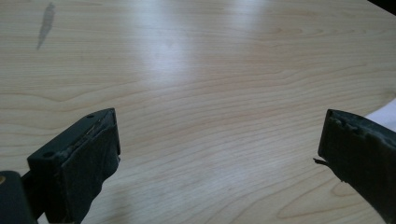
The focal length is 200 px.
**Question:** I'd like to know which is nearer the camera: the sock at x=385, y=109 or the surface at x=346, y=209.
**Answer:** surface at x=346, y=209

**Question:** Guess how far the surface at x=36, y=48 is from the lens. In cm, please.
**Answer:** 17.7

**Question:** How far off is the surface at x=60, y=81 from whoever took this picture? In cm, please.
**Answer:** 15.9

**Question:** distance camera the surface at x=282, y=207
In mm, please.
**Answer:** 129

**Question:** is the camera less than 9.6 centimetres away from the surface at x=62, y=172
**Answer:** Yes.

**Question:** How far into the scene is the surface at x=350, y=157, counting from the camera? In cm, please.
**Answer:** 7.4

